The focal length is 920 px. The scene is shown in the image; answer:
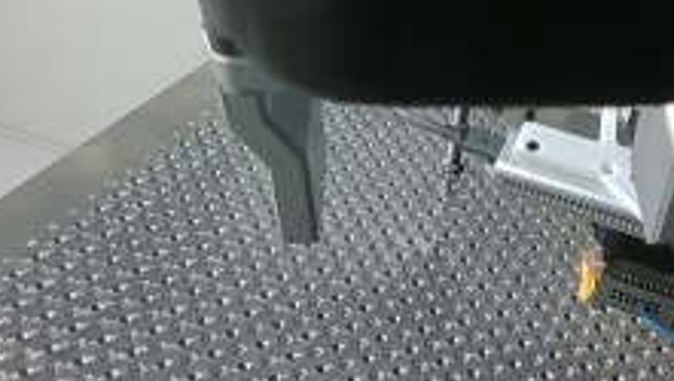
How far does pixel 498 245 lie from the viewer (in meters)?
0.65

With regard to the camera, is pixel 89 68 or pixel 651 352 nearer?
pixel 651 352

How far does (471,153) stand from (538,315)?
0.19 m

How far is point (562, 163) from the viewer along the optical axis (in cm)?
37.7

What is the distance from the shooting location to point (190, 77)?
2.679ft

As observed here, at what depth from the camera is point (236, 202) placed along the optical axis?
67.3 cm

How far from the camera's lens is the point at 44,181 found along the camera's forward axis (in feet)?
2.22

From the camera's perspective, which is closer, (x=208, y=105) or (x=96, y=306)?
(x=96, y=306)

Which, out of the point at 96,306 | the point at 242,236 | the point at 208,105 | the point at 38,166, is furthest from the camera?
the point at 38,166

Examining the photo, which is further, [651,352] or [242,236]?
[242,236]

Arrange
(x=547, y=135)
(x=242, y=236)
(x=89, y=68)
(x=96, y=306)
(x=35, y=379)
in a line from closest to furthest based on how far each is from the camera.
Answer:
1. (x=547, y=135)
2. (x=35, y=379)
3. (x=96, y=306)
4. (x=242, y=236)
5. (x=89, y=68)

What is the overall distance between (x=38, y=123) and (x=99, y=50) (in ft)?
0.84

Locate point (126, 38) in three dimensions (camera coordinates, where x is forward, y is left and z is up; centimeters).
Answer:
(168.2, 37.2, 27.1)

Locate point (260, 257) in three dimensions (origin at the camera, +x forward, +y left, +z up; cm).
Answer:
(62.3, 5.0, -4.5)

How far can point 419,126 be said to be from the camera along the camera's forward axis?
783 mm

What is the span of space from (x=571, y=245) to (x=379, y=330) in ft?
0.57

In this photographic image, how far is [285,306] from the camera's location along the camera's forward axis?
0.58m

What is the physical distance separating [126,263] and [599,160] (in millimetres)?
341

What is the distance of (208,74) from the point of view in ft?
2.71

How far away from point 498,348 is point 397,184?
18.2 centimetres

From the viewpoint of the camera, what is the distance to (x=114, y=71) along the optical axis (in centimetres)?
173.3

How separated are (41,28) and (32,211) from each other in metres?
1.20

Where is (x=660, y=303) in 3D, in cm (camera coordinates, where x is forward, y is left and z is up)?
(49.4, -17.6, -6.2)
